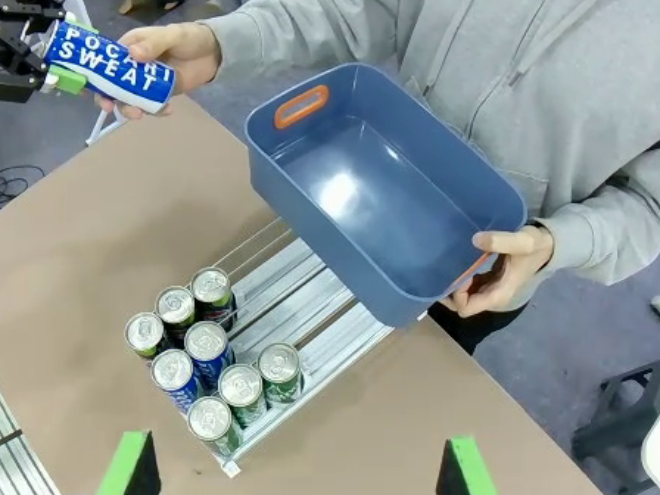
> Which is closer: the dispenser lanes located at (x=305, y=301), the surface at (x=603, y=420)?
The nearer one is the dispenser lanes located at (x=305, y=301).
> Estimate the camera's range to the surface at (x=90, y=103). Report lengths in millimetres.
Estimated at 2212 millimetres.
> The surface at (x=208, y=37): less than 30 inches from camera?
Yes.
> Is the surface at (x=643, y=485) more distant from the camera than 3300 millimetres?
No.
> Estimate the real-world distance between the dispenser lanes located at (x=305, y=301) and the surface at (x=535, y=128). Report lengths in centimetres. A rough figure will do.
Roughly 41 centimetres.
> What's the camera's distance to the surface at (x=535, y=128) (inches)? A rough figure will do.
About 23 inches.
